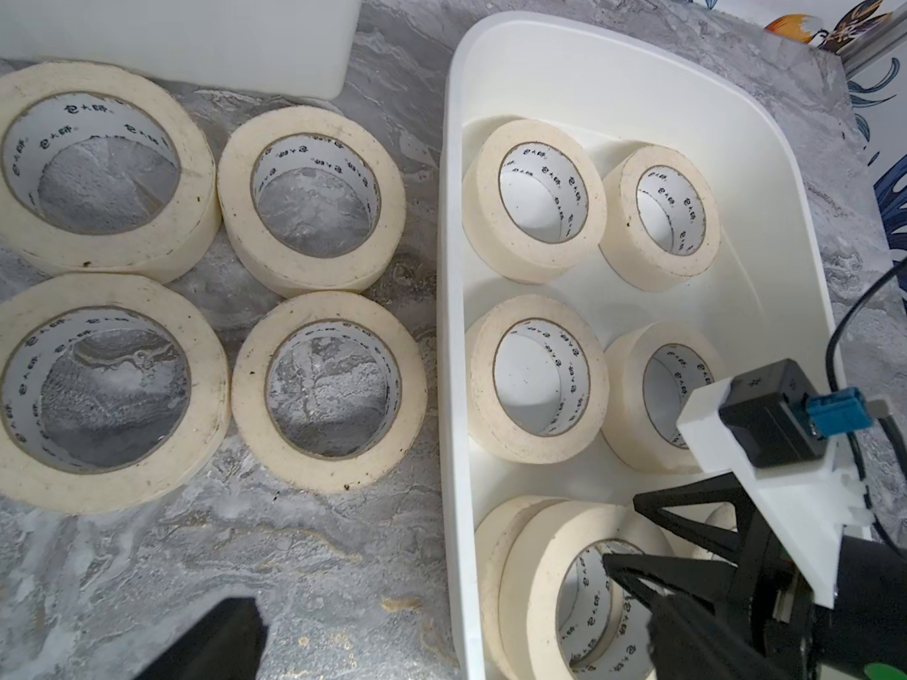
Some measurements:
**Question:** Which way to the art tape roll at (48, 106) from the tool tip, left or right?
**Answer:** Left.

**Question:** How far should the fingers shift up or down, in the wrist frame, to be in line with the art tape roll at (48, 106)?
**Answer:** 100 mm up.

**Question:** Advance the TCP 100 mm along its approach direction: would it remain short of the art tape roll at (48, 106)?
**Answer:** Yes.

